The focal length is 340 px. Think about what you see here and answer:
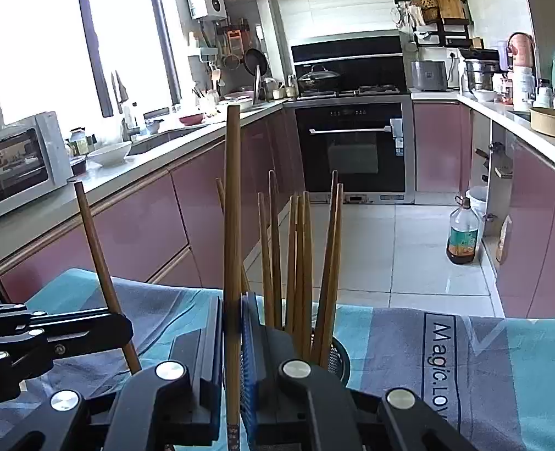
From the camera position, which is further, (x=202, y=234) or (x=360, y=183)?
(x=360, y=183)

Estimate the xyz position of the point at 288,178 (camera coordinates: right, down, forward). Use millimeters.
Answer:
(76, -321, 2296)

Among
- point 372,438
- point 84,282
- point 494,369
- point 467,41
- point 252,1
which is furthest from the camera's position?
point 252,1

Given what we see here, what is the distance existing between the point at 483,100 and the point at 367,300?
1099 millimetres

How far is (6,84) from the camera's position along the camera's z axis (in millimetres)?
959

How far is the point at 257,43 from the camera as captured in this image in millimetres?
2436

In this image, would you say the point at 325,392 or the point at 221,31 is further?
the point at 221,31

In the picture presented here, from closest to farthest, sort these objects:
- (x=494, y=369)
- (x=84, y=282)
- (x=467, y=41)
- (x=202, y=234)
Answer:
(x=494, y=369), (x=84, y=282), (x=202, y=234), (x=467, y=41)

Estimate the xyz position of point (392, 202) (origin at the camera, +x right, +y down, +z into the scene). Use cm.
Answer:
(78.6, -15.0, 220.4)

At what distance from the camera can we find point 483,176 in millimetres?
1387

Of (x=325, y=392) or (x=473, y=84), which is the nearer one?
(x=325, y=392)

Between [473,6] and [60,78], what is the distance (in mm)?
2551

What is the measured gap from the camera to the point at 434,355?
0.941 feet

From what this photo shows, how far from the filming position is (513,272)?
38.66 inches

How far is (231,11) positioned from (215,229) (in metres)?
1.975

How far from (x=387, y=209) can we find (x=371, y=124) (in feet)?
1.833

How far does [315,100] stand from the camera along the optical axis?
6.805 ft

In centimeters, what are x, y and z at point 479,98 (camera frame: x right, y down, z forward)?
(100.9, -60.4, 135.0)

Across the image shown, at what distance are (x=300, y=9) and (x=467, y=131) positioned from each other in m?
1.535

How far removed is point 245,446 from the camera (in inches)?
9.02

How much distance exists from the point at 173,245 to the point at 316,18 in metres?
2.107

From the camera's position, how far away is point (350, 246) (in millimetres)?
1814

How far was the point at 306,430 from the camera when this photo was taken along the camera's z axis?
0.063 m
